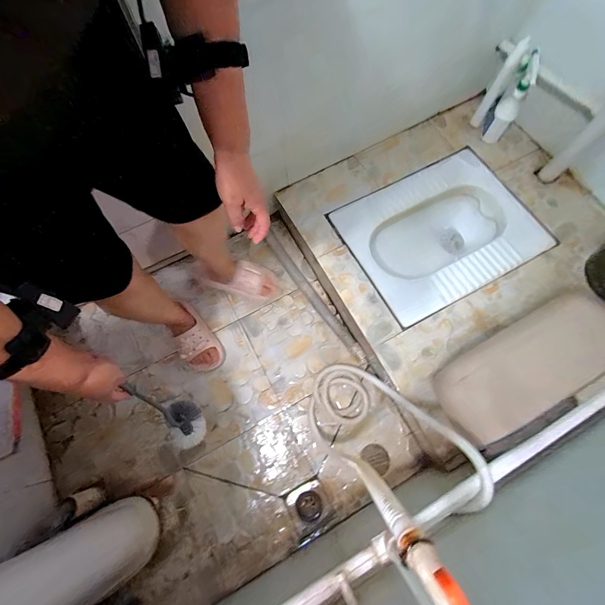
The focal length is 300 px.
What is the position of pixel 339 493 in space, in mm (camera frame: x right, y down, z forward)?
(94, 485, 770)

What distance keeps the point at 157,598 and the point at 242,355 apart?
0.575 metres

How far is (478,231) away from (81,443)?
130.4cm

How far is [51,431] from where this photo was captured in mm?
789

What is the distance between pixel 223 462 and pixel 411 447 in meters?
0.498

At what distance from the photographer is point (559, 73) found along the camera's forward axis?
2.635 ft

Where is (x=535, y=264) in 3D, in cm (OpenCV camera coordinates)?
(64.5, -10.5, 83.7)

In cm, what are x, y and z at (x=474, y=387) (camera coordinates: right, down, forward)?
(34.3, 16.9, 60.2)

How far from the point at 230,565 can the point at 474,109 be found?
1468mm

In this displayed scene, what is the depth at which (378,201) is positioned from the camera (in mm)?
933

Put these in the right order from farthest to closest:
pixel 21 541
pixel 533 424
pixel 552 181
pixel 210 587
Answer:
pixel 552 181
pixel 210 587
pixel 21 541
pixel 533 424

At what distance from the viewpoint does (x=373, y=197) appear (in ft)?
3.068

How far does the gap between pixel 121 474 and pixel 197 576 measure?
0.998 ft

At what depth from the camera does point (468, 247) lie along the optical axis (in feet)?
3.313

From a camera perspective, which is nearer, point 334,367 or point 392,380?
point 392,380

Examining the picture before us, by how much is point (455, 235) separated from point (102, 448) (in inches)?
48.67

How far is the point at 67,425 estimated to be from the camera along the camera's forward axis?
802 mm

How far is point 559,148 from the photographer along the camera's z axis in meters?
0.908

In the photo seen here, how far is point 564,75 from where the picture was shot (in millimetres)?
800

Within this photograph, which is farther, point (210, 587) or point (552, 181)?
point (552, 181)

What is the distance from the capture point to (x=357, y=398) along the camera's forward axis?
2.714ft

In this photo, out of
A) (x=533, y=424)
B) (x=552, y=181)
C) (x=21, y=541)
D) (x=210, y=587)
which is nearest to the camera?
(x=533, y=424)

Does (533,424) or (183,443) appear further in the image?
(183,443)
